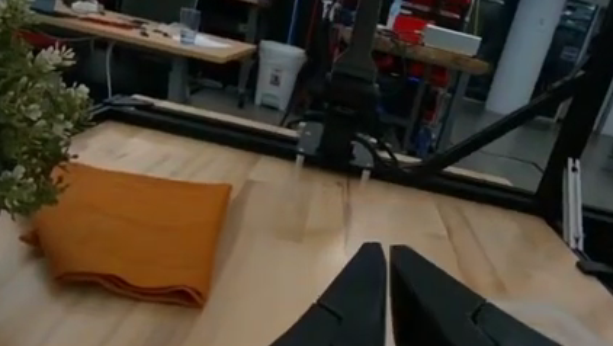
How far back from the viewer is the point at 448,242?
23.12 inches

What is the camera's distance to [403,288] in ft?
0.285

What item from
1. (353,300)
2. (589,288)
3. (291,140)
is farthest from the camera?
(291,140)

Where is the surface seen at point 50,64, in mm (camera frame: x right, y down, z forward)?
(-156, -66, 302)

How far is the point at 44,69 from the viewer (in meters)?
0.299

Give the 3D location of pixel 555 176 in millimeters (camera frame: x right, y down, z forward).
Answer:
(409, 6, 738)

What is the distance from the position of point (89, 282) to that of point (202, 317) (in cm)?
9.6

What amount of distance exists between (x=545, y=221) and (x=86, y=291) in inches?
26.56

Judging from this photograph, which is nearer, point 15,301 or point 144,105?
point 15,301

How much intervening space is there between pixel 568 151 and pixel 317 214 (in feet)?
1.433

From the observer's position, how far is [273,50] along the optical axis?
16.059 ft

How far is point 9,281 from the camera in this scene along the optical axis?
1.205ft

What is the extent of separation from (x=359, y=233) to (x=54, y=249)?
31.4 cm

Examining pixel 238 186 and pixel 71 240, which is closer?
pixel 71 240

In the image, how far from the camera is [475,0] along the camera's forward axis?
174.76 inches

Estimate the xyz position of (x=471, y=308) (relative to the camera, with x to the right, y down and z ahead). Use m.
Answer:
(0.026, 0.021, 0.070)

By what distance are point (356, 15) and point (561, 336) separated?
53.1cm

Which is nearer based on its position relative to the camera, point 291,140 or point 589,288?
point 589,288

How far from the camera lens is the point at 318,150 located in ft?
2.485

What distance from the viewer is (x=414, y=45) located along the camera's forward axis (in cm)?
251.7

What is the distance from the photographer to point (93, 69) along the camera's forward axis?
8.806ft

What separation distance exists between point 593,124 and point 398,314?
2.508 ft

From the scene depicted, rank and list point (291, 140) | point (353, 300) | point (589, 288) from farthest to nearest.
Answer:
point (291, 140)
point (589, 288)
point (353, 300)
